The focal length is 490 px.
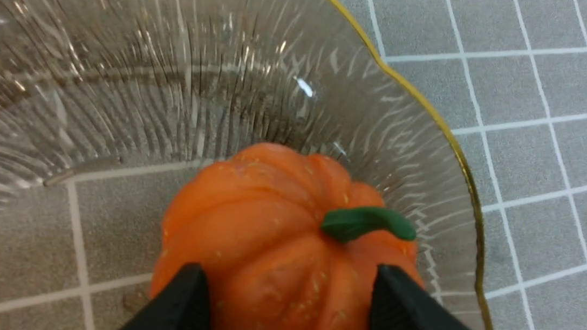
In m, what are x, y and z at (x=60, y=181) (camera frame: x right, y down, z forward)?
(-0.084, 0.006, 0.174)

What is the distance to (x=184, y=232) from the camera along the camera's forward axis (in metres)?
0.119

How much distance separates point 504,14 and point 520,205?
118 millimetres

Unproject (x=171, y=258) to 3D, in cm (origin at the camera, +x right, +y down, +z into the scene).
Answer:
(-3.0, 2.3, 11.7)

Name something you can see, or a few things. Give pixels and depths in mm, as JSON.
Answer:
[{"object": "ribbed orange pumpkin", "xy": [256, 212], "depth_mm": 116}]

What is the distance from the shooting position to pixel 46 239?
6.62 inches

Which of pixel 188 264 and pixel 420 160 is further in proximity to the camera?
pixel 420 160

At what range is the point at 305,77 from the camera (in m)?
0.212

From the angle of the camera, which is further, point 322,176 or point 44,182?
point 44,182

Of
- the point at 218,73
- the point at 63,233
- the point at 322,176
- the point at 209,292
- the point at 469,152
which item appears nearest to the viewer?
the point at 209,292

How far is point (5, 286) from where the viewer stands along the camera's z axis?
0.523 feet

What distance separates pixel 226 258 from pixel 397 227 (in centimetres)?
4.1

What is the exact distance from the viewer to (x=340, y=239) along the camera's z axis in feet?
0.408

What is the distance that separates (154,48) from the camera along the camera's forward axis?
18.8 centimetres

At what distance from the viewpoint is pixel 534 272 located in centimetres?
26.2

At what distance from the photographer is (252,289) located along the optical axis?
0.349 ft

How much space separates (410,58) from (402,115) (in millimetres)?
68

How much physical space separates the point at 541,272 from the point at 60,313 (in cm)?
23.5
